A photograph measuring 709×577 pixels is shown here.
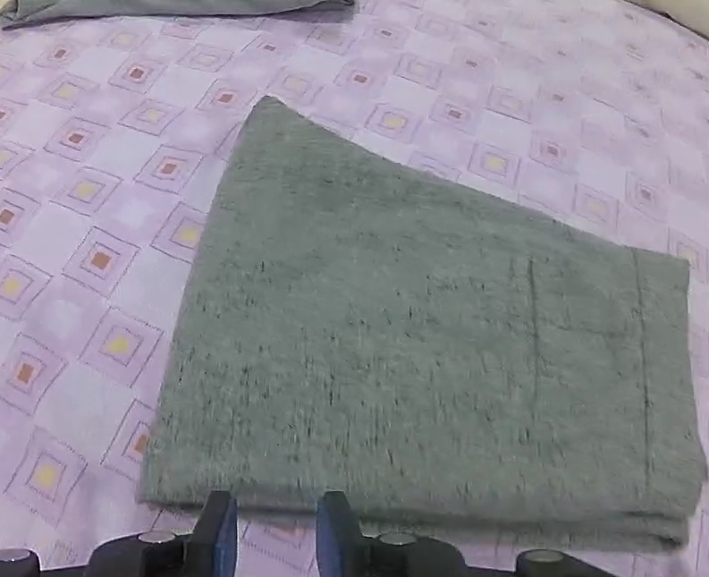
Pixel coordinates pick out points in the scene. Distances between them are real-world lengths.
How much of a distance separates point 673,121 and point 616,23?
14.5 cm

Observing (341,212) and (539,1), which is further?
(539,1)

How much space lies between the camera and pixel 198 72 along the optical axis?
43.0cm

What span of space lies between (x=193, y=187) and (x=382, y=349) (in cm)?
14.0

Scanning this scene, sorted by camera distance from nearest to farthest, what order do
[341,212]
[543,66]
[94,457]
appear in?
1. [94,457]
2. [341,212]
3. [543,66]

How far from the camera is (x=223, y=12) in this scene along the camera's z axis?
47.6 cm

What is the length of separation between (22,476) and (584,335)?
0.28 meters

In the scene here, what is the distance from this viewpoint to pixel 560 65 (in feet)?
1.66

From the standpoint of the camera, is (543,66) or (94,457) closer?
(94,457)

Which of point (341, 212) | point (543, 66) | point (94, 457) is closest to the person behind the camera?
point (94, 457)

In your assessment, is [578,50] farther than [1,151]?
Yes

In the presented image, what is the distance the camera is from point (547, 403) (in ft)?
1.02

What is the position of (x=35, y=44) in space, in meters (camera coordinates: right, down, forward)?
(-0.222, -0.183, 0.429)

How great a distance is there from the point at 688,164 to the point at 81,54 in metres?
0.44

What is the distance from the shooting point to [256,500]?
259 millimetres

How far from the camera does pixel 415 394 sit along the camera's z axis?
0.30m

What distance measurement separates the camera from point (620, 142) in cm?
45.6

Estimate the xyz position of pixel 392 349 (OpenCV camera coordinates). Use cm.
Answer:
(1.8, 2.8, 31.8)

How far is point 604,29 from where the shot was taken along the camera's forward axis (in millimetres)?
563

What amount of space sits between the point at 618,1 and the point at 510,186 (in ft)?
1.17

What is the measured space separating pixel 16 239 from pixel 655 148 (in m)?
0.43

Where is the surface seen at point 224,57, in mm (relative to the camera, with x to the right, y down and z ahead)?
(-85, -161, 444)

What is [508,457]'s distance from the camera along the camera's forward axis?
0.29 m
